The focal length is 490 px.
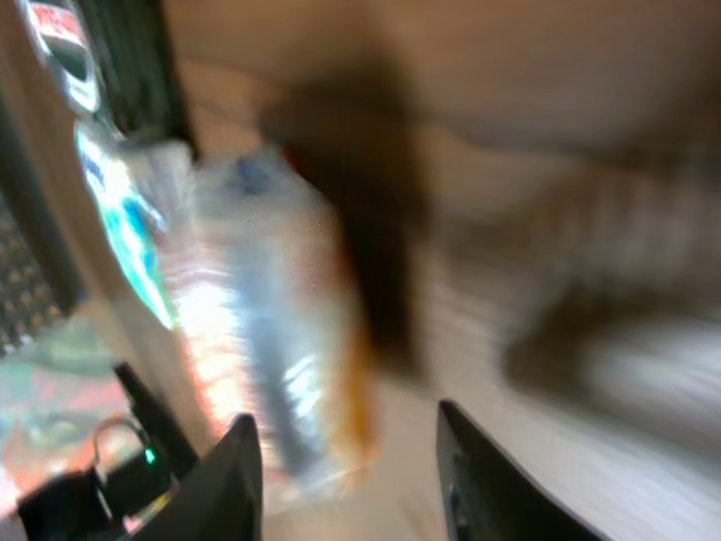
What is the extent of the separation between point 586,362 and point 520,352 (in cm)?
1.3

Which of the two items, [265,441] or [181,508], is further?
[265,441]

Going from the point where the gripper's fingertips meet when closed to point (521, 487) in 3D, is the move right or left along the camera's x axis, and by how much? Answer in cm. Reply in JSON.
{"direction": "right", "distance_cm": 2.6}

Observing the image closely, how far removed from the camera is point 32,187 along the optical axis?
56.6 cm

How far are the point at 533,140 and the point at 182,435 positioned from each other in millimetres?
554

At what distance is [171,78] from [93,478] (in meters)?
0.566

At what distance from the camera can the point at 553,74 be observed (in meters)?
0.067

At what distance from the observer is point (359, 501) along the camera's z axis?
0.194 meters

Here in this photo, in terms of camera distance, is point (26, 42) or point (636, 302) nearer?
point (636, 302)

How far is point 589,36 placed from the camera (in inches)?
2.43

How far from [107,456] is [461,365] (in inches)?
24.68

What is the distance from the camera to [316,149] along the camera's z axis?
4.49 inches

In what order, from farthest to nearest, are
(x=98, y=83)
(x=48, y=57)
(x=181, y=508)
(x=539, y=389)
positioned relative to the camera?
(x=48, y=57)
(x=98, y=83)
(x=539, y=389)
(x=181, y=508)

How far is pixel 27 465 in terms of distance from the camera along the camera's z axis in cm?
103.1

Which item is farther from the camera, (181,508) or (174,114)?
(174,114)

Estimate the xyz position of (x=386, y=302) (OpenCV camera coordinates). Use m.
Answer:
(0.006, 0.008, 0.120)

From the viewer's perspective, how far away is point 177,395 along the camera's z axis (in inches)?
17.54

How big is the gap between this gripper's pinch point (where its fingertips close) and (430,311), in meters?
0.036

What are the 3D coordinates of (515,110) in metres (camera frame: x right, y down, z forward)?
(0.023, -0.024, 0.073)

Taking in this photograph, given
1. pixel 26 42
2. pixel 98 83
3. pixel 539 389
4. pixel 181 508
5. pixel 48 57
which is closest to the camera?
pixel 181 508

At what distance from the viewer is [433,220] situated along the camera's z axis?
0.315 ft

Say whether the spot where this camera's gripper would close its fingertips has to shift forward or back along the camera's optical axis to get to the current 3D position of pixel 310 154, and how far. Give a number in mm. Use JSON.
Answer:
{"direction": "forward", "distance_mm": 22}

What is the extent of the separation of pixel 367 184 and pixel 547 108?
4.4 centimetres

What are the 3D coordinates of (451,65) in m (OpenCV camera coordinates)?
(0.014, -0.033, 0.078)

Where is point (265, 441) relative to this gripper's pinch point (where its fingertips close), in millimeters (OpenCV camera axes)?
(-15, 3, 11)

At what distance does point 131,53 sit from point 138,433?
1.915 ft

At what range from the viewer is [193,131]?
0.531 feet
